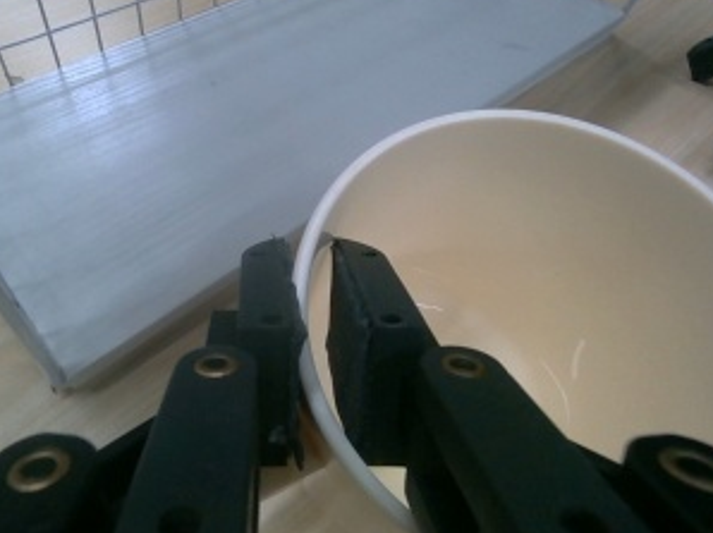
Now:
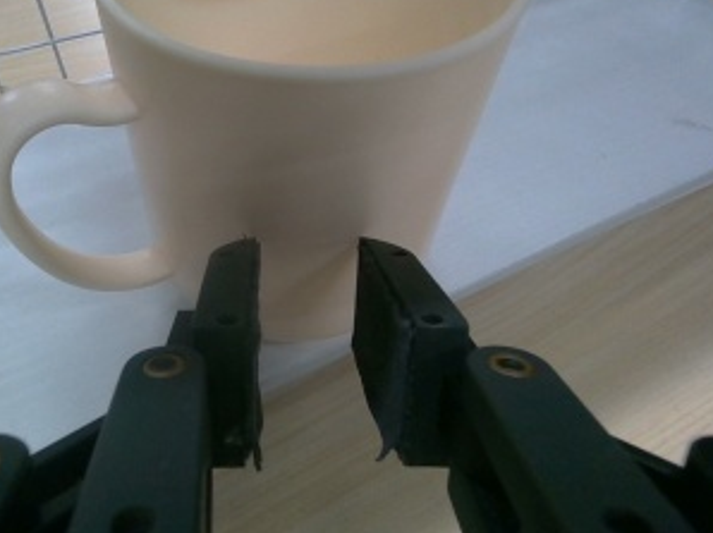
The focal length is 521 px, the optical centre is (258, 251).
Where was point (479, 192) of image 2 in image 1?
[389, 106]
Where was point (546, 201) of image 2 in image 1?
[433, 106]
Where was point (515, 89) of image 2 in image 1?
[399, 34]
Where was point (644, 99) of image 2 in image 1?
[484, 32]
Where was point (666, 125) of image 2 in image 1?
[500, 48]
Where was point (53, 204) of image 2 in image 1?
[87, 154]
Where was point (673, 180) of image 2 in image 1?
[509, 83]
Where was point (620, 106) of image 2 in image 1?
[470, 38]
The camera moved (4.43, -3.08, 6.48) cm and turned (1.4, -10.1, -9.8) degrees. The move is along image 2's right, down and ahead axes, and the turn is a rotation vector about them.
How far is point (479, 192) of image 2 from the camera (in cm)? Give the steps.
Match in image 1: (389, 106)
Lens distortion: small
Without the rotation = (389, 106) rotated by (-1.4, 10.1, 9.8) degrees = (515, 144)
Disparity in y = 144 − 192 = -48 px
Pixels from centre = 144 − 251 = -107 px
Depth = (focal length × move down − pixels from centre × move ahead) / disparity = (521 × (-3.08) − (-107) × 6.48) / (-48) = (-1604.68 − (-693.36)) / (-48) = -911.32 / (-48) = 19.0 cm
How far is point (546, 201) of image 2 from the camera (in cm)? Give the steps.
Match in image 1: (433, 106)
Lens distortion: small
Without the rotation = (433, 106) rotated by (-1.4, 10.1, 9.8) degrees = (565, 151)
Disparity in y = 151 − 201 = -50 px
Pixels from centre = 151 − 251 = -100 px
Depth = (focal length × move down − pixels from centre × move ahead) / disparity = (521 × (-3.08) − (-100) × 6.48) / (-50) = (-1604.68 − (-648)) / (-50) = -956.68 / (-50) = 19.1 cm
